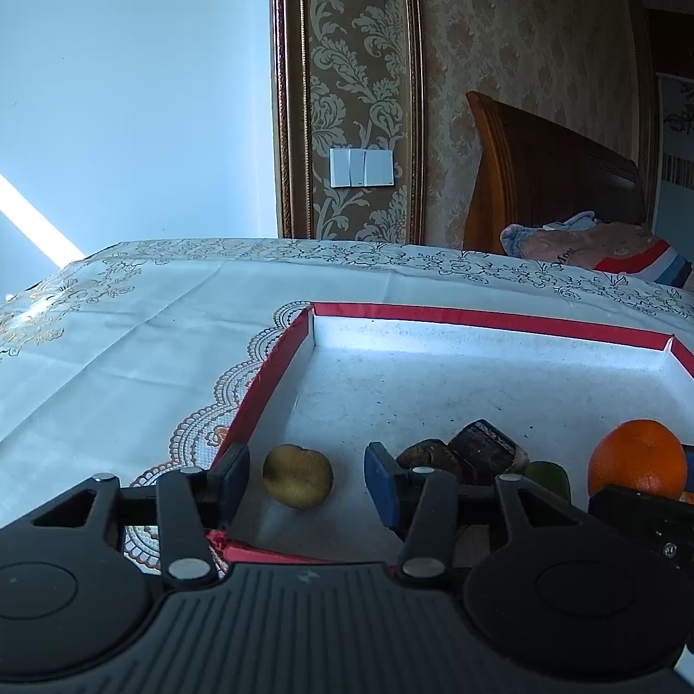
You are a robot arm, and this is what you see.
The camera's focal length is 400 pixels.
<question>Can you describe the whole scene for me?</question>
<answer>A dark gripper reaches toward a shallow white tray with a red rim, which holds a round yellow-brown item, an orange fruit and a few dark and green objects. The tray rests on a pale cloth with decorative patterned edging. Behind it are a patterned wall with white switches and a curved wooden headboard.</answer>
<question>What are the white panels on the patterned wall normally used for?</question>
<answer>They look like wall switches, which are normally used to turn lights on and off.</answer>
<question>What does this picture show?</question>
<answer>It shows a dark gripper over a red-edged white tray of fruit-like items and other objects in a room with a wooden headboard.</answer>
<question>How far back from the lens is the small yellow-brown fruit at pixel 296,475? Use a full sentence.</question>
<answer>Relative to the camera, the small yellow-brown fruit at pixel 296,475 sits at a depth of 6.1 inches.</answer>
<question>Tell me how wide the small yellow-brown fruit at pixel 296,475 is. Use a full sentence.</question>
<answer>The small yellow-brown fruit at pixel 296,475 is approximately 1.2 inches in width.</answer>
